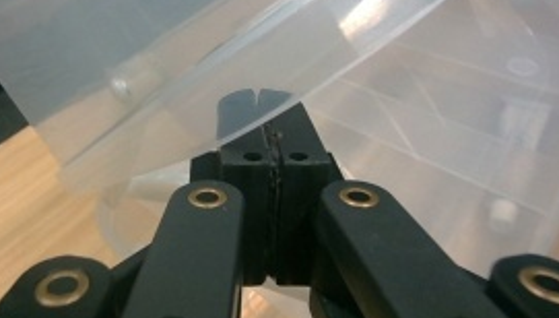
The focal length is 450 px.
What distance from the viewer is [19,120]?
4.752ft

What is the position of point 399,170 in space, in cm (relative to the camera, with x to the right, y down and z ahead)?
(8.6, 0.8, 34.3)

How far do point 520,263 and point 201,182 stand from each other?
0.051 m

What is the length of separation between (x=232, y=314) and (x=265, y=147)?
0.147 ft

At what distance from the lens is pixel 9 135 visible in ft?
4.593

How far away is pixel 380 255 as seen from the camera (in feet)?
0.220

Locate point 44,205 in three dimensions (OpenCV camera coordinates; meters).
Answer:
(-0.185, 0.037, 0.334)

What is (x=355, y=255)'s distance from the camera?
0.223ft

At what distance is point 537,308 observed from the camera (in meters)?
0.061

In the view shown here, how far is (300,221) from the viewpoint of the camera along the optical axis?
3.59 inches

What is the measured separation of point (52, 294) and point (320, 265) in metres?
0.047

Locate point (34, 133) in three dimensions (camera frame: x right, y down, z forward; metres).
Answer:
(-0.231, -0.024, 0.394)

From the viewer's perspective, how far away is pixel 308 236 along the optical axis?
9.2 cm

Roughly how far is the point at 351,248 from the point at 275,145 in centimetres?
3.5

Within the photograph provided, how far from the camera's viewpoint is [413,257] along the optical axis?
0.219ft

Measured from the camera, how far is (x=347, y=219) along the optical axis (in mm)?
75
